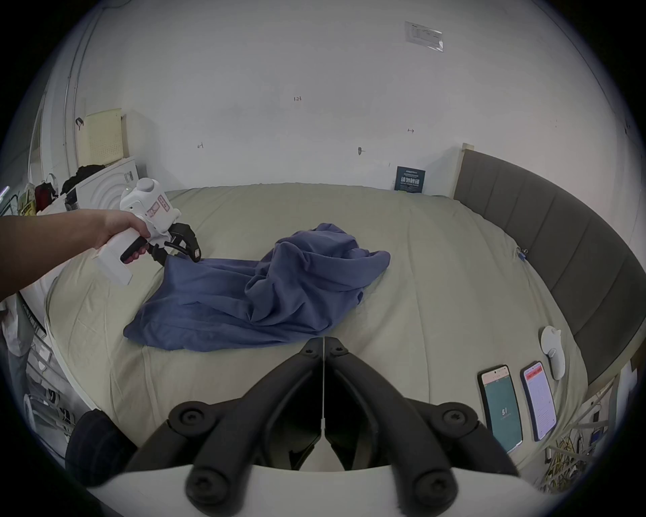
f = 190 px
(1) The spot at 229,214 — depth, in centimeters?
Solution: Depth: 62.2 centimeters.
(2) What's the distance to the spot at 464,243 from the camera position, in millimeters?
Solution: The spot at 464,243 sits about 485 millimeters away.
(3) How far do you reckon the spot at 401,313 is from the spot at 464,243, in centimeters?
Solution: That's roughly 37.5 centimeters.
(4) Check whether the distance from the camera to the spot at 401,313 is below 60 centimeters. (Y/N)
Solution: Y
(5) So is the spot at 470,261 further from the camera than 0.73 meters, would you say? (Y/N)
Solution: N
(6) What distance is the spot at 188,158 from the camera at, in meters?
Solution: That's 0.947 meters.
